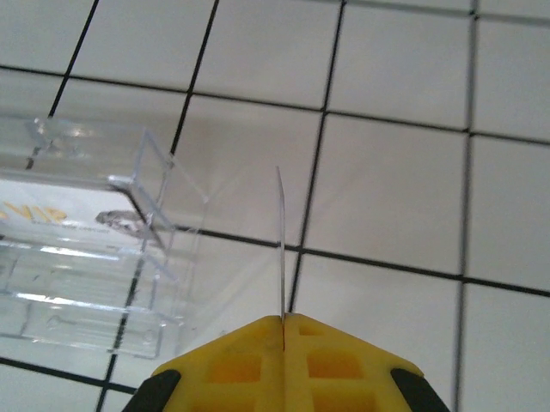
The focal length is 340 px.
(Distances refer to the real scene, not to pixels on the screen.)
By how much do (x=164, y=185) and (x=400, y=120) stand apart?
168mm

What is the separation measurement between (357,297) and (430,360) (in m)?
0.054

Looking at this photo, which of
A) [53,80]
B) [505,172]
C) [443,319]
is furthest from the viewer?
[53,80]

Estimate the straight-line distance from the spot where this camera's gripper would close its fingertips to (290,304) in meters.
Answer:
0.115

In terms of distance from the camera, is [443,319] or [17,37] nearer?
[443,319]

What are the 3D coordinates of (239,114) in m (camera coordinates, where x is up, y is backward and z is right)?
(0.068, -0.241, -0.025)

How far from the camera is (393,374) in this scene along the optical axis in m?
0.061

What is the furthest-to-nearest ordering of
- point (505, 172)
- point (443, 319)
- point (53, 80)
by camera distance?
point (53, 80)
point (505, 172)
point (443, 319)

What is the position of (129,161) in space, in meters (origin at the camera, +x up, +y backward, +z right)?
(0.033, -0.236, -0.101)

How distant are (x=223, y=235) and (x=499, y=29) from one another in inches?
9.96

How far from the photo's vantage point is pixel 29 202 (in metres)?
0.140

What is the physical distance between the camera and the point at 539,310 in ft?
0.650

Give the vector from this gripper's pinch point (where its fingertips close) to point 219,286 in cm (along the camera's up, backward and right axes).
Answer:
(-1.3, -11.7, -3.6)

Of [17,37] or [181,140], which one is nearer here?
[181,140]

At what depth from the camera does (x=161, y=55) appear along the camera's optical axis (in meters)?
0.258

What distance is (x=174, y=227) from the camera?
221mm

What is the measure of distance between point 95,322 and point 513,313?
252 millimetres

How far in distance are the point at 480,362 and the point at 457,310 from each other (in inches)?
1.19

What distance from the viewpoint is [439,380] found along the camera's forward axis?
0.626 feet

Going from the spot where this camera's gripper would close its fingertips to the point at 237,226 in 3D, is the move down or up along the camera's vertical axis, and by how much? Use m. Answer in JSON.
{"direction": "up", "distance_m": 0.024}

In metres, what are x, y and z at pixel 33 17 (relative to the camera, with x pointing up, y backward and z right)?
(0.157, -0.274, -0.197)

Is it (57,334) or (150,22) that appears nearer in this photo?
(57,334)

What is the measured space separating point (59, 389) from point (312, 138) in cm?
22.1

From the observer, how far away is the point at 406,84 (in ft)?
0.792

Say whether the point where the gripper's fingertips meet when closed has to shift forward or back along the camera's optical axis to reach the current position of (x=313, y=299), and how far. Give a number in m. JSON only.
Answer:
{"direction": "forward", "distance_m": 0.113}

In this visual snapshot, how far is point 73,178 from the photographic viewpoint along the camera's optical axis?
12.8 centimetres

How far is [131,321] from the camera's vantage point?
207 mm
